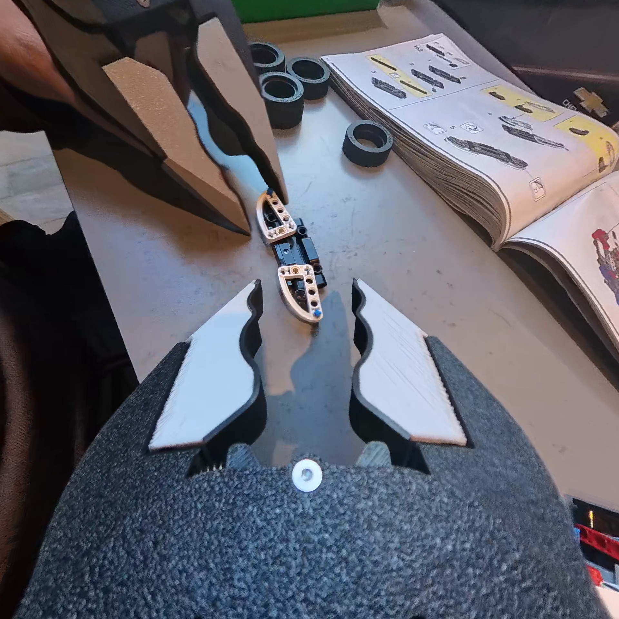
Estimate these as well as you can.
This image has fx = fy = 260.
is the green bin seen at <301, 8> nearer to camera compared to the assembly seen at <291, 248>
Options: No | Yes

No

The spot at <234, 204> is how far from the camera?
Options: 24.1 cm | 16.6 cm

16.6 cm

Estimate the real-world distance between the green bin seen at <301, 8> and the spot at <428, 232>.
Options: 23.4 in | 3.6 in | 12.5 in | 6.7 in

12.5 in

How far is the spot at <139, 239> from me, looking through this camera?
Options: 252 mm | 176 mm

176 mm

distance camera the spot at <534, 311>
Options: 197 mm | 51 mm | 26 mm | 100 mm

197 mm

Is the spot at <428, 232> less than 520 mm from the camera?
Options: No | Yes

Yes

